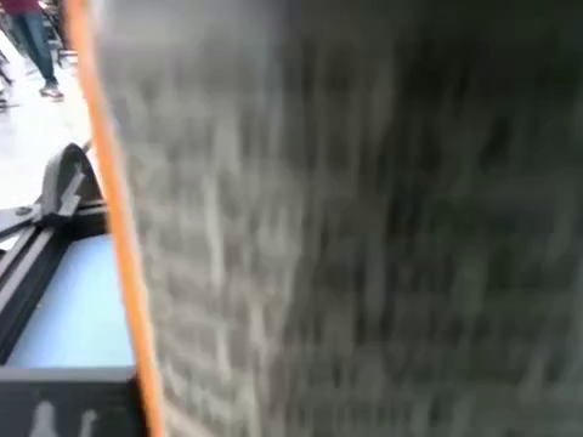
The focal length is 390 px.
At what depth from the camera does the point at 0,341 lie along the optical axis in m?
0.216

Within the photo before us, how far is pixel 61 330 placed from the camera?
22.5 centimetres

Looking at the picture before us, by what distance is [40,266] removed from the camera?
10.31 inches

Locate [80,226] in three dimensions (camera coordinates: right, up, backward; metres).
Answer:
(-0.157, -0.006, -0.305)

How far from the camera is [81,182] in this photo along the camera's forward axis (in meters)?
0.328

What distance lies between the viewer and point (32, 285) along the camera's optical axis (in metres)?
0.249

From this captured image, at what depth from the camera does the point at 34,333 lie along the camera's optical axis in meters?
0.226

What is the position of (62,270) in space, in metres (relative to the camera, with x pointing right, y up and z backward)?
(-0.150, -0.034, -0.270)

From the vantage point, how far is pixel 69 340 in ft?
0.717

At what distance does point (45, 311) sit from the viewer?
240mm

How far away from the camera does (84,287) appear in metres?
0.253

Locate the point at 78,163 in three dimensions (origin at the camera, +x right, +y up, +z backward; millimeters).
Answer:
(-171, 44, -330)
